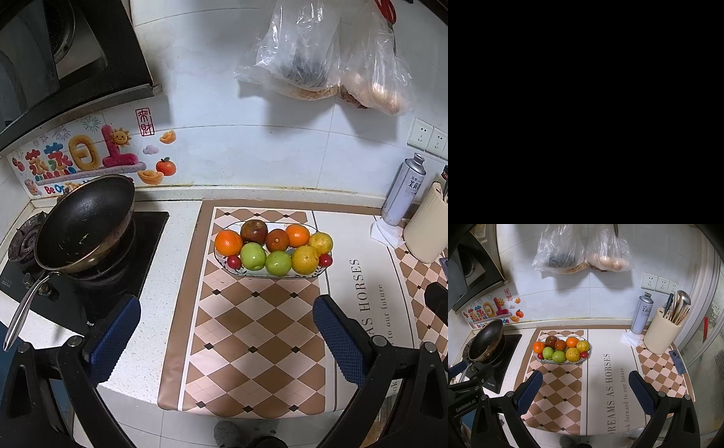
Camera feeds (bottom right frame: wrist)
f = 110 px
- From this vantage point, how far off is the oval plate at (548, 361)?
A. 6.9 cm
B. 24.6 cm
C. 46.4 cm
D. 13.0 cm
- C.
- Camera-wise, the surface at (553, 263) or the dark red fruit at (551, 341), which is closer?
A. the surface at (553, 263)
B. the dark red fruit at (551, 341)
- A.
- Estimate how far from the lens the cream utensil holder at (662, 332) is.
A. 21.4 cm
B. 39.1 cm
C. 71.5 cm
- B.
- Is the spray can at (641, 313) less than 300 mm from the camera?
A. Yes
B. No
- B.
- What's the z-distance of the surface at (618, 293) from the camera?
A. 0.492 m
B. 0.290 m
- A.
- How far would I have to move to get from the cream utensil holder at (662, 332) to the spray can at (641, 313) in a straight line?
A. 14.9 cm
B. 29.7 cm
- A.
